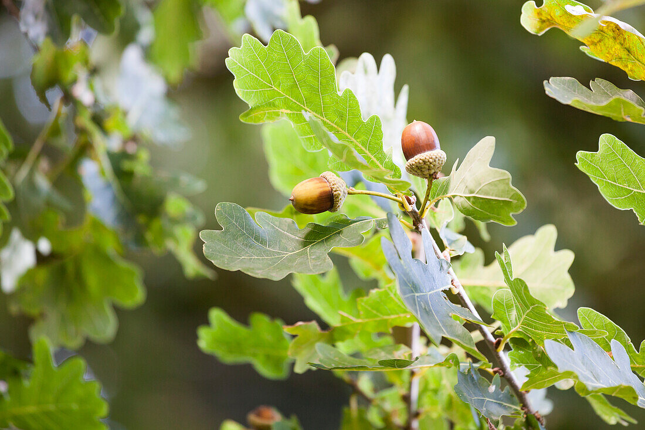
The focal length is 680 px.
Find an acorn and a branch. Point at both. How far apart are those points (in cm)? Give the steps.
Acorn: at (421, 150), depth ~ 33.2 cm
Branch: at (481, 329), depth ~ 32.5 cm
Difference in the image plane ~ 9.0 cm
Depth difference = 33.2 - 32.5 = 0.7 cm
Distance = sqrt(difference in the image plane**2 + depth difference**2) = sqrt(9.0**2 + 0.7**2) = 9.0 cm
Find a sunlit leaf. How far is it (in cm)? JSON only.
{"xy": [276, 243], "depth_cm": 33.2}
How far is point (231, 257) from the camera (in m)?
0.324
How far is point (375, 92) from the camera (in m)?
0.392
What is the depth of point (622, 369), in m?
0.306
